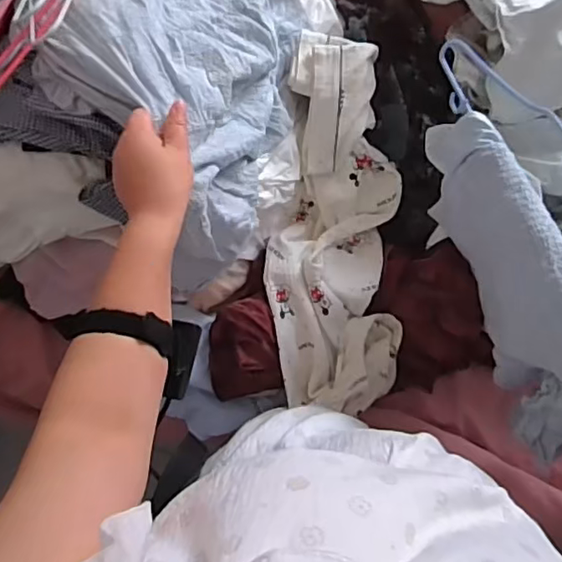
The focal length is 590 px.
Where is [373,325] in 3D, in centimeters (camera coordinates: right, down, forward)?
(13.4, 6.5, 84.9)

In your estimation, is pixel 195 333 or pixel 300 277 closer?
pixel 195 333

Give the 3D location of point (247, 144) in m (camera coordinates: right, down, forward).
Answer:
(-0.038, -0.159, 0.680)

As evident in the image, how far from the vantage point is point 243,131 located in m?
0.682

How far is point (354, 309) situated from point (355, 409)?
14.0 cm

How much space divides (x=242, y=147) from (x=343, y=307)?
279 mm

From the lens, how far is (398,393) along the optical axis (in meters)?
0.890

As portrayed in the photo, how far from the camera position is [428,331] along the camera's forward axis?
0.894 meters

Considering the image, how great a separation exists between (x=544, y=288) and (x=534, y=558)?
0.340m

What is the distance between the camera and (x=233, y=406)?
0.842 m

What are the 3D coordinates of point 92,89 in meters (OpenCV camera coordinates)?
(-0.189, -0.192, 0.587)

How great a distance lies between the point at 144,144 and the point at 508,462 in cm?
71.2

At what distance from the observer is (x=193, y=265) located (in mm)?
738

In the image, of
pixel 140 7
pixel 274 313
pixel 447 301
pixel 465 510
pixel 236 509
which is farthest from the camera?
pixel 447 301

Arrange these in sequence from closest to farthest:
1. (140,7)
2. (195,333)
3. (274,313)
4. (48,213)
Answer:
(195,333), (140,7), (48,213), (274,313)

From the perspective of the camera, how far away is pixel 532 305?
2.060 feet

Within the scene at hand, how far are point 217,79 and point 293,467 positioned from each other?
1.419ft

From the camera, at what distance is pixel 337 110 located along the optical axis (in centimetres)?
81.6

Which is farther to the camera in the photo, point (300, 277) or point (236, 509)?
point (300, 277)

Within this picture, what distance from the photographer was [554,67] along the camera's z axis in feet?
2.442

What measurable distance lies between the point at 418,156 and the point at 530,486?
0.522 metres

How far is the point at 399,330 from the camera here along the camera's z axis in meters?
0.859

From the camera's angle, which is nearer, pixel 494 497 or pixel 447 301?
pixel 494 497
